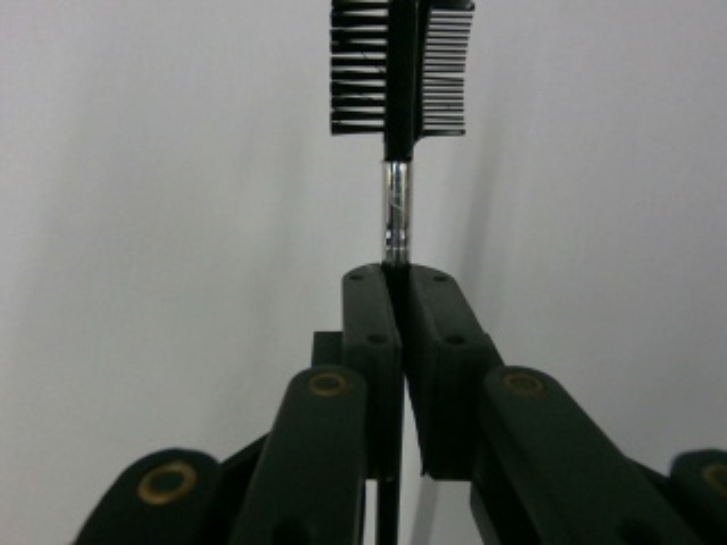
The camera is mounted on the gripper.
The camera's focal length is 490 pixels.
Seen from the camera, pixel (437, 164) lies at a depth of 176 mm.
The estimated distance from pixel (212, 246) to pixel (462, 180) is 94 mm.
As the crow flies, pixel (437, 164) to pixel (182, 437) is 134 mm.
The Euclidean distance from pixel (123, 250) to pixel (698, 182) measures 205 mm.
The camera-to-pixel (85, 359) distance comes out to 183 mm.
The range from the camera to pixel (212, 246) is 182 mm.
